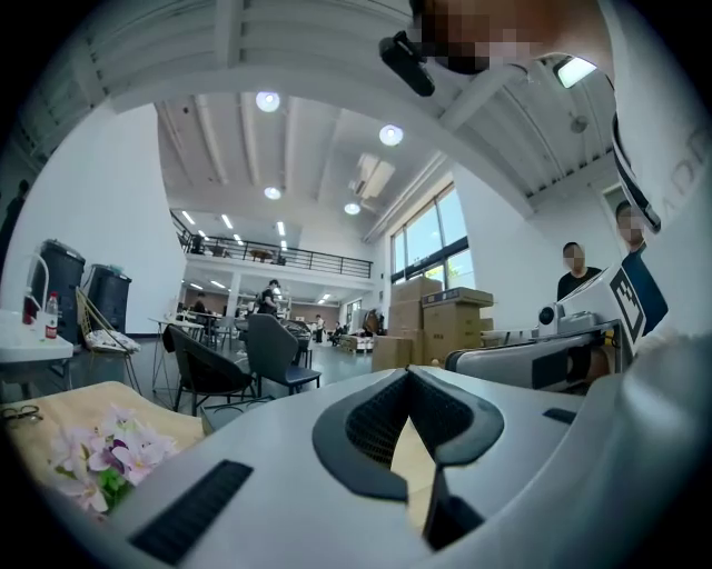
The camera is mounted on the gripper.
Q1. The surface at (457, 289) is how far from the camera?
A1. I'd estimate 154.7 cm.

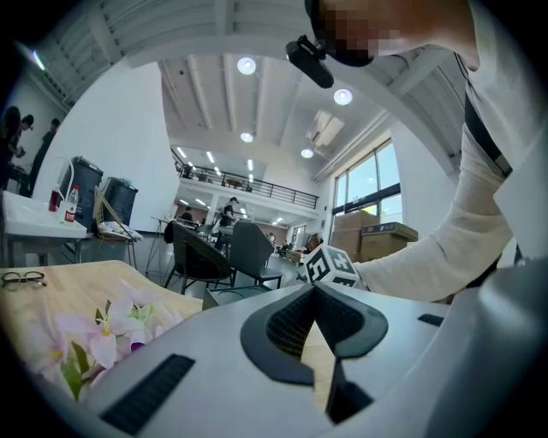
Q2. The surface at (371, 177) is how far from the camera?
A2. I'd estimate 363.5 cm.

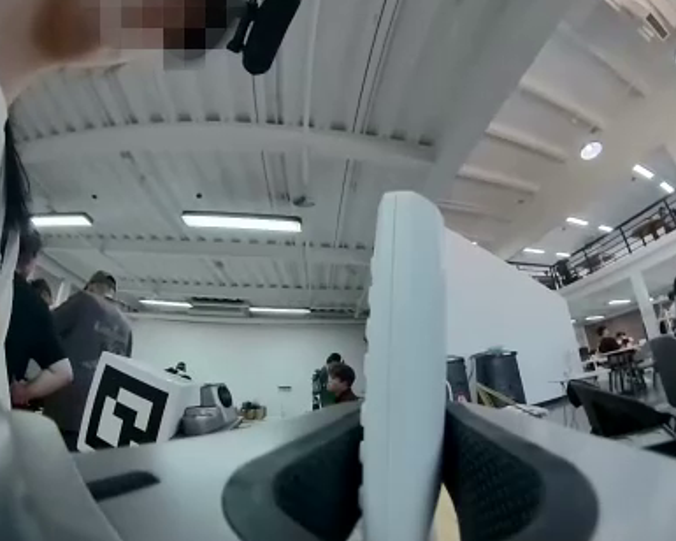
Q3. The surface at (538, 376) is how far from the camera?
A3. I'd estimate 327.2 cm.

